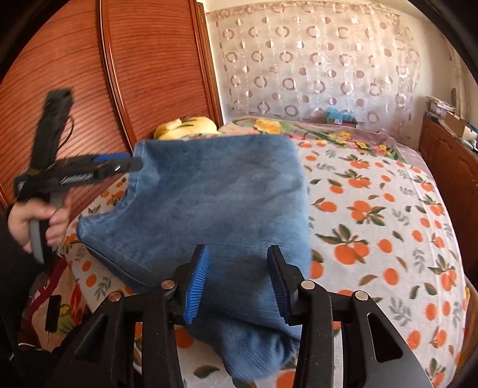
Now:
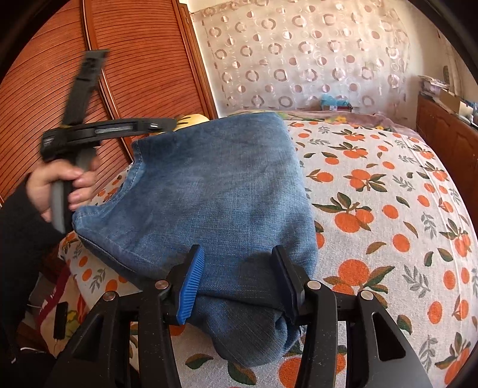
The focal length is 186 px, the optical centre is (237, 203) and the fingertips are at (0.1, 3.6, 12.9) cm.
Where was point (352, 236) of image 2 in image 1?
[348, 268]
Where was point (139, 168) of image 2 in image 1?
[144, 174]
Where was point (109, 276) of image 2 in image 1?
[115, 285]
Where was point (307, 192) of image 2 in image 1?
[311, 221]
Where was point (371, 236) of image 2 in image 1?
[365, 269]
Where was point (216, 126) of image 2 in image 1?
[229, 144]
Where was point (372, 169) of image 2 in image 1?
[373, 201]
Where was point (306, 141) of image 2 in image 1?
[313, 165]
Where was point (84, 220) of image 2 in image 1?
[88, 229]
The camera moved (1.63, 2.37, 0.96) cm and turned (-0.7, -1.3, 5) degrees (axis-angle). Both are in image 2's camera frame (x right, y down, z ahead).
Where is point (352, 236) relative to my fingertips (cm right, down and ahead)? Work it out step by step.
Match in image 1: (348, 268)
Lens distortion: too large to triangulate
Depth by eye ≈ 14.3 cm
Right of the camera ≈ 10.4 cm
Down from the camera ≈ 3.0 cm
From the fingertips = (right, down, depth) - fingertips = (10.4, 3.0, 14.3) - (0.1, 3.6, 12.9) = (10.3, -0.6, 1.4) cm
Between the fingers? no
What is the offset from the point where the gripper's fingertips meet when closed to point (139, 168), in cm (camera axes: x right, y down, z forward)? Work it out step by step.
Match in image 1: (144, 174)
Lens distortion: too large to triangulate
Depth by eye ≈ 25.6 cm
Right of the camera ≈ -15.3 cm
Down from the camera ≈ -5.4 cm
From the fingertips = (right, down, depth) - fingertips = (-15.3, -5.4, 25.6) - (0.1, 3.6, 12.9) = (-15.4, -9.0, 12.7) cm
Between the fingers? no
